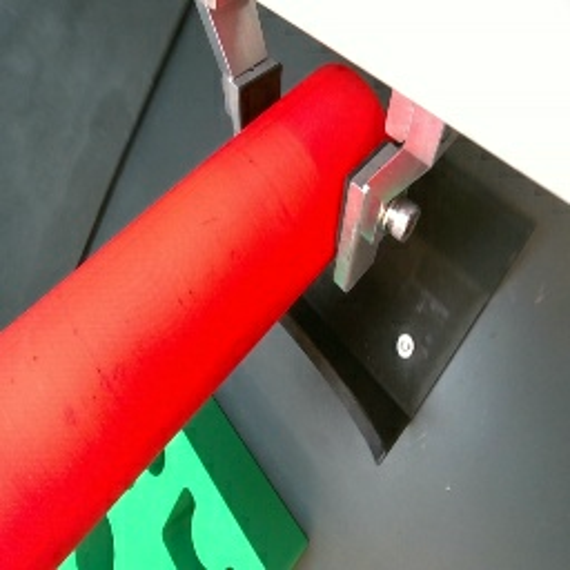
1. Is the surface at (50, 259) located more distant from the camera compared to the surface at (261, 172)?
yes
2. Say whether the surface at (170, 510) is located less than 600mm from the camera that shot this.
yes
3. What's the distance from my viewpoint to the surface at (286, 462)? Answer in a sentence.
From the lens, the surface at (286, 462) is about 254mm away.
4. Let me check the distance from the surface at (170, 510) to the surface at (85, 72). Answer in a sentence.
The direct distance between the surface at (170, 510) and the surface at (85, 72) works out to 307mm.
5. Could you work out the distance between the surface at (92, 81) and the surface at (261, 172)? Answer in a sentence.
Between the surface at (92, 81) and the surface at (261, 172), the distance is 305mm.
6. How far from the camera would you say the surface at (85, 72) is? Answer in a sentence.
The camera is separated from the surface at (85, 72) by 331mm.
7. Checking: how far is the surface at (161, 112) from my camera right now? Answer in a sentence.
The surface at (161, 112) appears at a camera distance of 347mm.
